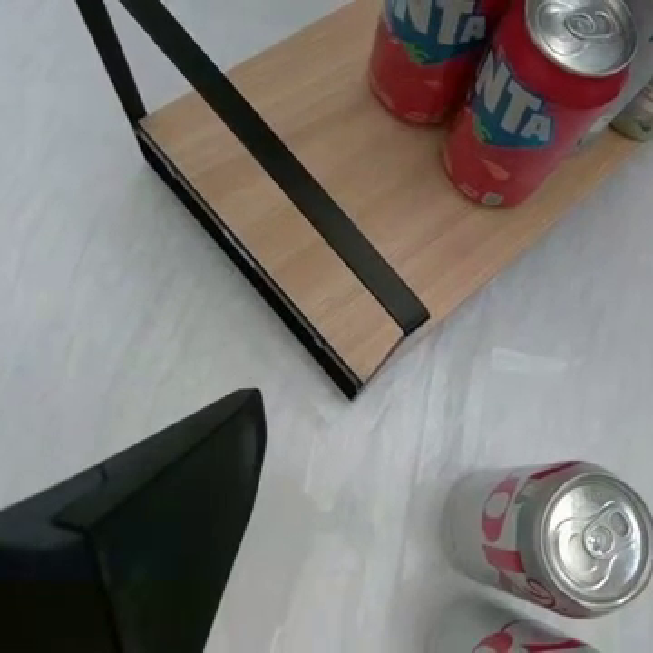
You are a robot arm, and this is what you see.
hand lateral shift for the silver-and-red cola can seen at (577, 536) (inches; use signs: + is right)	+2.4
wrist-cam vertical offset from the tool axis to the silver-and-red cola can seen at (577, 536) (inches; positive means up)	-4.4
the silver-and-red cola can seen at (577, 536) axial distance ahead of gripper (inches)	4.1
